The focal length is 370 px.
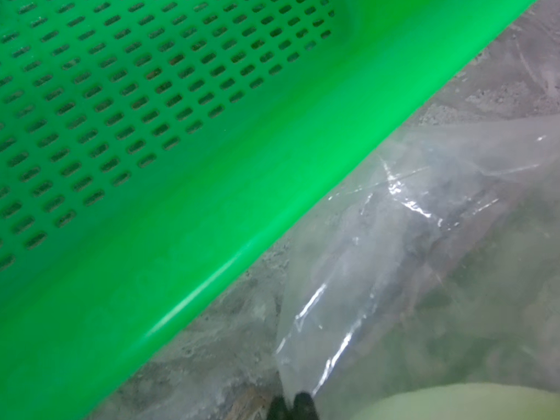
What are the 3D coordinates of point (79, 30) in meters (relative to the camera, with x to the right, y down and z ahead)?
(-0.080, -0.068, 0.151)

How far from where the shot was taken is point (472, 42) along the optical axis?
0.082 m

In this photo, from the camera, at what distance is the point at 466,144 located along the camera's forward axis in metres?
0.191

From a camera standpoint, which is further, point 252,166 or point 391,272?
point 391,272

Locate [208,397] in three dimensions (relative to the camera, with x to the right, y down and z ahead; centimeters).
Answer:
(-2.7, 6.7, 14.3)

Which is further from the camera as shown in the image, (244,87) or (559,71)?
(559,71)

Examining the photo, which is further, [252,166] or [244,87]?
[244,87]

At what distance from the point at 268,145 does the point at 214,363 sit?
105 millimetres

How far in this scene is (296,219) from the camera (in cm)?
6.7

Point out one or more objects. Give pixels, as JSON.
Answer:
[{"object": "zip-top bag", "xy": [350, 278]}]

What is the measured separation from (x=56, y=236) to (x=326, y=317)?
0.357 ft

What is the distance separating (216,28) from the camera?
163 mm

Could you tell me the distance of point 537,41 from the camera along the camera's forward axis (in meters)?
0.218

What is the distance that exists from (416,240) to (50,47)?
0.571ft

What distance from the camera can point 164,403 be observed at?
13.9cm

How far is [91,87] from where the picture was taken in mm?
149

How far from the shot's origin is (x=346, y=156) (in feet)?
0.225

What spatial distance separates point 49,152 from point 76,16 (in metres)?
0.054
